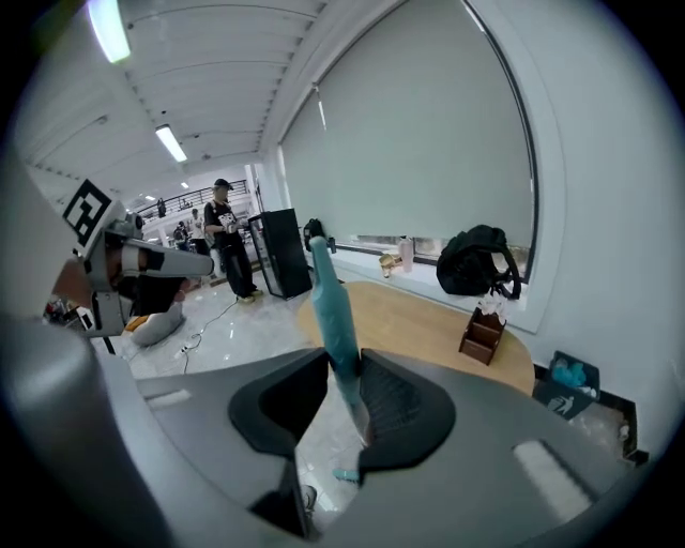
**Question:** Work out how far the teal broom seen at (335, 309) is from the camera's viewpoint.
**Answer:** 92 millimetres

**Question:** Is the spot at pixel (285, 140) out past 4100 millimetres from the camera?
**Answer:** nope

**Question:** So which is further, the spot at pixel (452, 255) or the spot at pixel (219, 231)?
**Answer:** the spot at pixel (219, 231)

